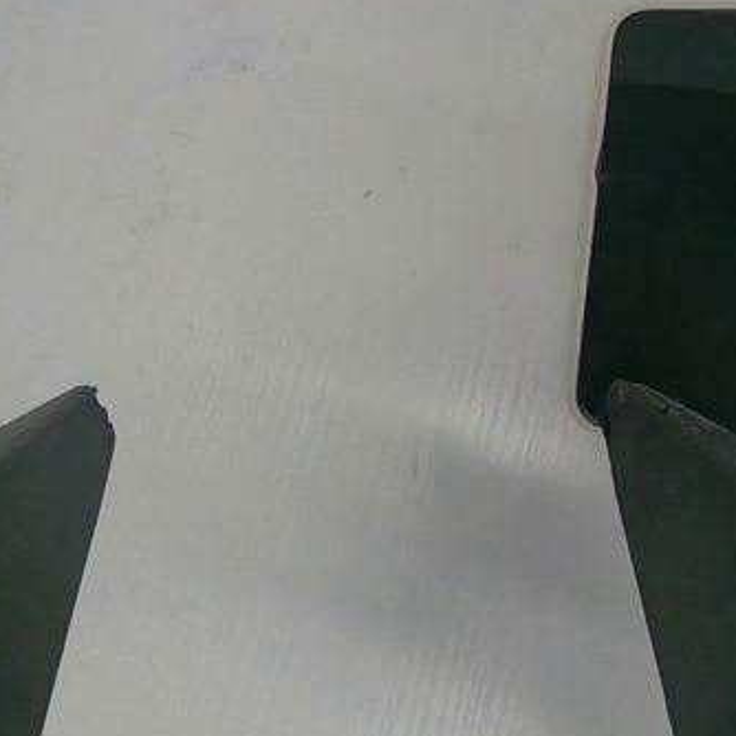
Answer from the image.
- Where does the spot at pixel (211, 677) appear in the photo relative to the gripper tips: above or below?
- The spot at pixel (211, 677) appears below the gripper tips in the photo.
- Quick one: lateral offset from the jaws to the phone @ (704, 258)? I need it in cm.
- 11.1 cm right, approximately.
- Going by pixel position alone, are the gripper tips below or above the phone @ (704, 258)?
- In the photo, the gripper tips are below the phone @ (704, 258).
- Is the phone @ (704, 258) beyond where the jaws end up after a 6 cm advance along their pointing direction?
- Yep.
